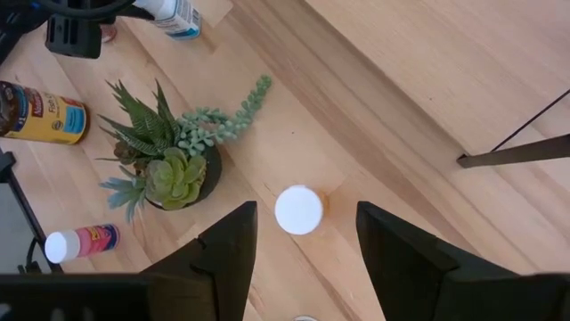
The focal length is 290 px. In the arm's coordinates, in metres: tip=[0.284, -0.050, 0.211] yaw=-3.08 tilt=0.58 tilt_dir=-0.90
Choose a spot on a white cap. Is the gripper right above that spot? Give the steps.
White cap: at (299, 204)
Spot straight below the gripper: (365, 201)
Offset right in the picture ≈ -0.053 m
Offset up in the picture ≈ -0.003 m
Picture right, in the arm's axes = (cos(yaw), sin(yaw)) = (cos(-3.08), sin(-3.08)) = (-0.998, -0.062)
Picture up, in the arm's axes = (-sin(yaw), cos(yaw)) = (0.062, -0.998)
Move = offset right × picture right + offset up × picture up = -0.053 × (-0.998, -0.062) + (-0.003) × (0.062, -0.998) = (0.053, 0.006) m
Target = tip + move = (0.284, -0.050) + (0.053, 0.006) = (0.337, -0.044) m
Length of the move = √(0.053² + 0.006²) = 0.053 m
Lined up (within 0.02 m)? 0.053 ≥ 0.02, so no
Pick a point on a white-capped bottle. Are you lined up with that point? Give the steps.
White-capped bottle: at (175, 12)
Spot straight below the gripper: (365, 201)
Offset right in the picture ≈ -0.212 m
Offset up in the picture ≈ 0.227 m
Picture right, in the arm's axes = (cos(yaw), sin(yaw)) = (cos(-3.08), sin(-3.08)) = (-0.998, -0.062)
Picture up, in the arm's axes = (-sin(yaw), cos(yaw)) = (0.062, -0.998)
Move = offset right × picture right + offset up × picture up = -0.212 × (-0.998, -0.062) + 0.227 × (0.062, -0.998) = (0.226, -0.213) m
Target = tip + move = (0.284, -0.050) + (0.226, -0.213) = (0.510, -0.263) m
Length of the move = √(0.226² + (-0.213)²) = 0.311 m
Lined up (within 0.02 m)? 0.311 ≥ 0.02, so no
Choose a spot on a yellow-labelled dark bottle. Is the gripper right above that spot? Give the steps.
Yellow-labelled dark bottle: at (42, 116)
Spot straight below the gripper: (365, 201)
Offset right in the picture ≈ -0.412 m
Offset up in the picture ≈ 0.111 m
Picture right, in the arm's axes = (cos(yaw), sin(yaw)) = (cos(-3.08), sin(-3.08)) = (-0.998, -0.062)
Picture up, in the arm's axes = (-sin(yaw), cos(yaw)) = (0.062, -0.998)
Move = offset right × picture right + offset up × picture up = -0.412 × (-0.998, -0.062) + 0.111 × (0.062, -0.998) = (0.418, -0.085) m
Target = tip + move = (0.284, -0.050) + (0.418, -0.085) = (0.702, -0.135) m
Length of the move = √(0.418² + (-0.085)²) = 0.427 m
Lined up (within 0.02 m)? 0.427 ≥ 0.02, so no
